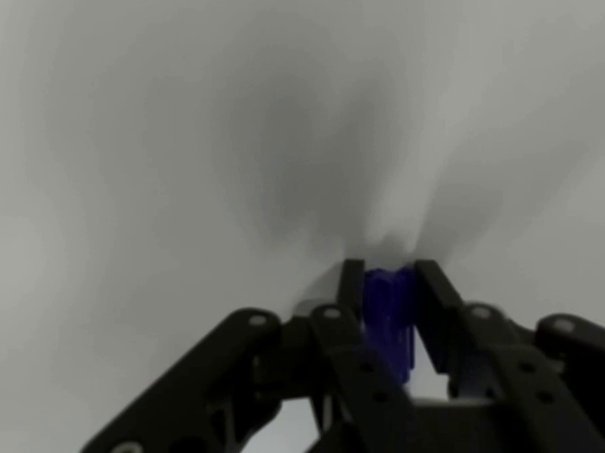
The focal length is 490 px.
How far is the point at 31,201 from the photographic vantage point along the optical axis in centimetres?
16.5

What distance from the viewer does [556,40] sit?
0.162m

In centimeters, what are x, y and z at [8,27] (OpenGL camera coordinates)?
(-9.1, 6.2, -15.4)

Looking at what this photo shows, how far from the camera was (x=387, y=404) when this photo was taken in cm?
8.6

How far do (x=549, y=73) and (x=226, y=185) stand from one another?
0.372 feet

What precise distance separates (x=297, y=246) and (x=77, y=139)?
0.081m

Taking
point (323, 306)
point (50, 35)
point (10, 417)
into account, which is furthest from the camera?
point (10, 417)

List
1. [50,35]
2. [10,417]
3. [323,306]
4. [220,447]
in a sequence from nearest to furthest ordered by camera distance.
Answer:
1. [220,447]
2. [323,306]
3. [50,35]
4. [10,417]

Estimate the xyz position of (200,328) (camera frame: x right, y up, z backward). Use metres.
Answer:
(-0.037, -0.037, -0.177)

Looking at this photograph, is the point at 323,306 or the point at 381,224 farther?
the point at 381,224

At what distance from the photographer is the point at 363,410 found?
0.278 ft

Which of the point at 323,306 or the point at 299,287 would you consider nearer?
the point at 323,306

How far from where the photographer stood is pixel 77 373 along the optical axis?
178mm

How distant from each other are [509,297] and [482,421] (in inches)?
3.88

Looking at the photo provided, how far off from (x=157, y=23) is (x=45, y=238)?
81 mm

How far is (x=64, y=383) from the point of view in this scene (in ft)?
0.588

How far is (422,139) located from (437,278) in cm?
4.8

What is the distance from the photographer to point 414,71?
16.2 centimetres

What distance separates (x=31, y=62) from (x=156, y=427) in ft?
0.413

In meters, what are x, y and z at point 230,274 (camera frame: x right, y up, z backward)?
(-0.025, -0.017, -0.173)

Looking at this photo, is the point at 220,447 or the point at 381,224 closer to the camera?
the point at 220,447

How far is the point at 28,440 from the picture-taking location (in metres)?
0.183

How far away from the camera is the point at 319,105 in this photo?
163 millimetres
